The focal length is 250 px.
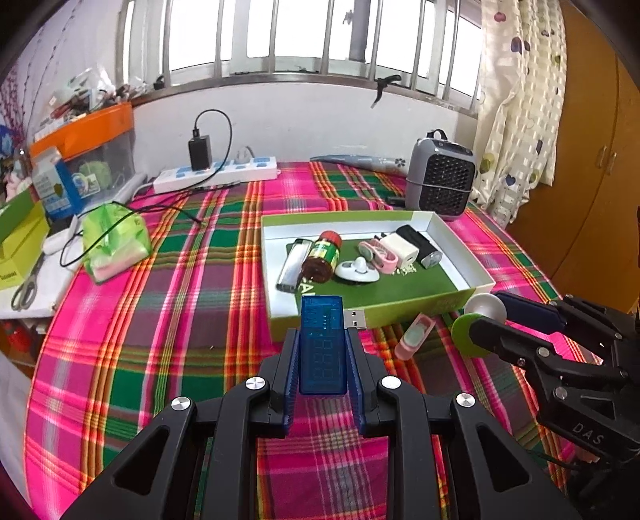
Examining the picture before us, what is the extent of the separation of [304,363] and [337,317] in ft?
0.09

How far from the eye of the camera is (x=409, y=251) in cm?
27.2

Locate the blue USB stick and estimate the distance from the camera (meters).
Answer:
(322, 340), 0.113 meters

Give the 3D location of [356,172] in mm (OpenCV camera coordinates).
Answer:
(81, -220, 509)

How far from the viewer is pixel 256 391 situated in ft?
0.24

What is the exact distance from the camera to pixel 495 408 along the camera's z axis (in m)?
0.15

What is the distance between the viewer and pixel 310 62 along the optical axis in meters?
0.49

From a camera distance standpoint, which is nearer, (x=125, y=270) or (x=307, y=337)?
(x=307, y=337)

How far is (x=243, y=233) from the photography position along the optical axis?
306mm

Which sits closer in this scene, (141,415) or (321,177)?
(141,415)

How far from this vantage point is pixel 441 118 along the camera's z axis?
2.045ft

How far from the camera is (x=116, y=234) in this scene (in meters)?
0.23

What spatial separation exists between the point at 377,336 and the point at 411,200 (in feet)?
0.79

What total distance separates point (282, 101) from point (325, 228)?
45.7 cm

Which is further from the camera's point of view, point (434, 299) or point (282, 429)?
point (434, 299)

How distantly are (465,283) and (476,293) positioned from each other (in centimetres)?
4.9

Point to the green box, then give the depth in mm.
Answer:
(400,310), 204 mm

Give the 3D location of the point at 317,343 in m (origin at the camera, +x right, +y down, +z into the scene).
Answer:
(-0.001, 0.033, 0.112)

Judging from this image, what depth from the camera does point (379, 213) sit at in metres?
0.31
